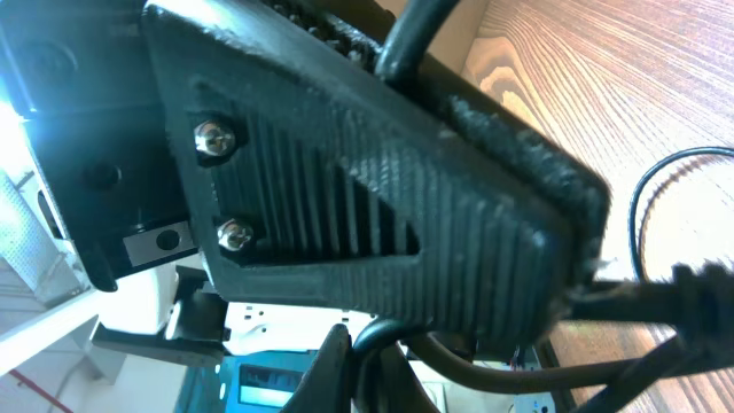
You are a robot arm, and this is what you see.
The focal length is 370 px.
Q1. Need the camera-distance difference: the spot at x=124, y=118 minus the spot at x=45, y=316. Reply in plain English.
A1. Estimated -245.3cm.

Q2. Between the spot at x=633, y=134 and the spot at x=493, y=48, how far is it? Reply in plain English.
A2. Best guess: 36.6cm.

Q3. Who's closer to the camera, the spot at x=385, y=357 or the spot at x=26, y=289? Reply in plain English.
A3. The nearer one is the spot at x=385, y=357.

